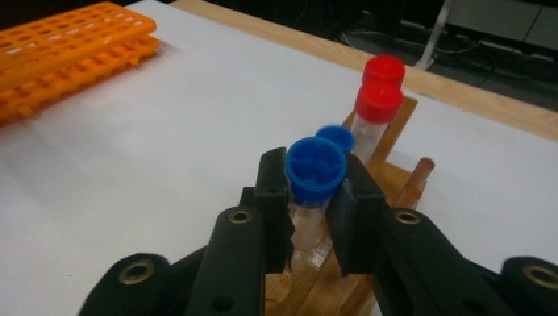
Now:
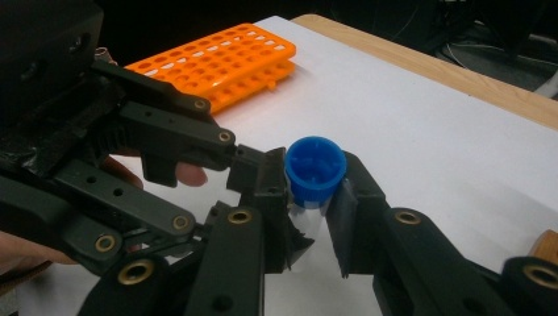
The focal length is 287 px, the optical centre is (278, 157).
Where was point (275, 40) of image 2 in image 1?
[134, 16]
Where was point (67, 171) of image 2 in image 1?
moved
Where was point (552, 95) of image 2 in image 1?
[426, 68]
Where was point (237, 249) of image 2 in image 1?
on the gripper
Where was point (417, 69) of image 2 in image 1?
[283, 41]
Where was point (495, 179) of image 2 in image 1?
[328, 120]
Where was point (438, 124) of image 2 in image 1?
[290, 83]
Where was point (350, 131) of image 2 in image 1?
[211, 95]
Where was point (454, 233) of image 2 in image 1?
hidden
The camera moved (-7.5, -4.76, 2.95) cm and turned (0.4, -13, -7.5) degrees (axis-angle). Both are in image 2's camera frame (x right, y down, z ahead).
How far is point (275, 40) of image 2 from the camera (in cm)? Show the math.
Same point in image 1: (134, 16)
Lens distortion: small
Without the rotation = (134, 16) rotated by (-0.4, 13, 7.5) degrees = (226, 17)
Disparity in x = 226 - 275 = -49 px
Pixels from centre = 226 - 278 = -52 px
Depth = (focal length × move right - pixels from centre × move ahead) / disparity = (287 × (-7.5) - (-52) × 2.95) / (-49) = (-2152.5 - (-153.4)) / (-49) = -1999.1 / (-49) = 40.8 cm
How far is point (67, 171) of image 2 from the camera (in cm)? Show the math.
Same point in image 1: it moved, so can't triangulate
Depth ≈ 9.9 cm
